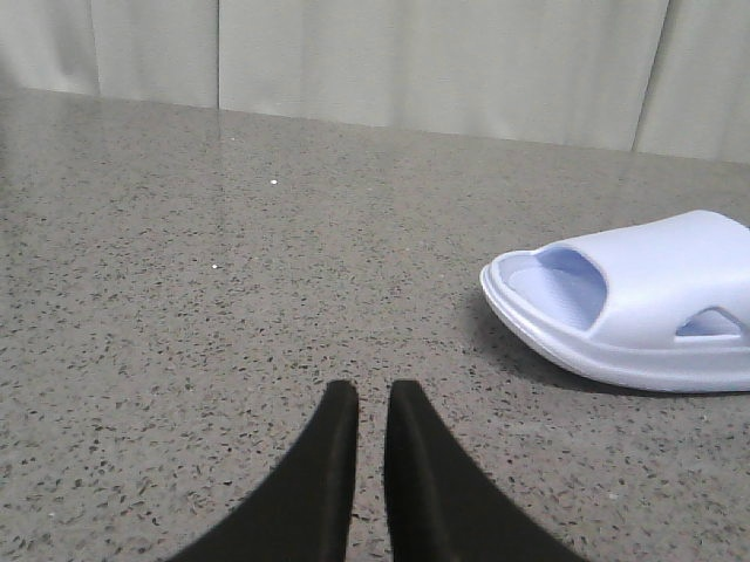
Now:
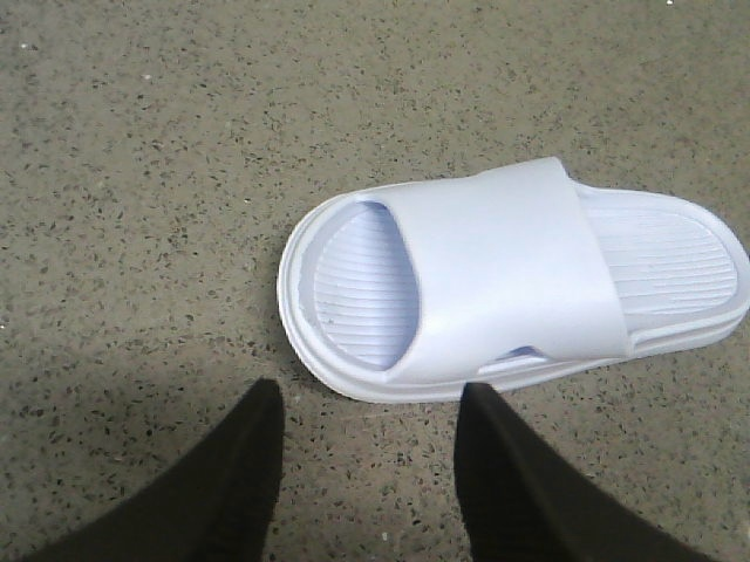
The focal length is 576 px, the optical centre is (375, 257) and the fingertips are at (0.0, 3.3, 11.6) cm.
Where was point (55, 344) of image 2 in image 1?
[314, 334]
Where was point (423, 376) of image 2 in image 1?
[622, 336]
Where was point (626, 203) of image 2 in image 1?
out of view
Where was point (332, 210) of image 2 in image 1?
[517, 253]
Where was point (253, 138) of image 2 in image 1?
[440, 248]
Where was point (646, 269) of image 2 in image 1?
out of view
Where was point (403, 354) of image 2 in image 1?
[598, 316]
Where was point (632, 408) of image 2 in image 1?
out of view
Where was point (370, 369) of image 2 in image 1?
[573, 327]
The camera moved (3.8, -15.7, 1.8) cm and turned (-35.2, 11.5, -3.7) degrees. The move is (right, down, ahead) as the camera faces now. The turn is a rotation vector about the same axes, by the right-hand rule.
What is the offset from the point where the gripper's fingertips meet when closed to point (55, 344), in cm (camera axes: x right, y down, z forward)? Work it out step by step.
Same point in image 1: (314, 334)
Lens distortion: small
Without the rotation = (314, 334) rotated by (35.2, -11.5, 3.7) degrees = (181, -60)
Disparity in y = -60 - 344 = -404 px
Pixels from centre = -60 - 257 = -317 px
Depth = (focal length × move down - pixels from centre × move ahead) / disparity = (576 × (-15.7) - (-317) × 1.8) / (-404) = (-9043.2 - (-570.6)) / (-404) = -8472.6 / (-404) = 21.0 cm
Right of the camera ≈ -11.5 cm
Down from the camera ≈ 3.1 cm
From the fingertips = (right, down, depth) - fingertips = (-11.5, 3.1, 21.0) - (0.0, 3.3, 11.6) = (-11.5, -0.2, 9.4) cm
Between the fingers? no
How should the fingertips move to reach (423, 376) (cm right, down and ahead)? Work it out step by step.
Same point in image 1: (622, 336)
Lens distortion: small
Without the rotation = (622, 336) rotated by (35.2, -11.5, 3.7) degrees = (516, -21)
Disparity in y = -21 - 376 = -397 px
Pixels from centre = -21 - 257 = -278 px
Depth = (focal length × move down - pixels from centre × move ahead) / disparity = (576 × (-15.7) - (-278) × 1.8) / (-397) = (-9043.2 - (-500.4)) / (-397) = -8542.8 / (-397) = 21.5 cm
Right of the camera = (x - centre x) × depth / focal length = (423 - 375) × 21.5 / 576 = 1.8 cm
Down from the camera = (y - centre y) × depth / focal length = (376 - 257) × 21.5 / 576 = 4.4 cm
From the fingertips = (right, down, depth) - fingertips = (1.8, 4.4, 21.5) - (0.0, 3.3, 11.6) = (1.8, 1.1, 9.9) cm
Between the fingers? no
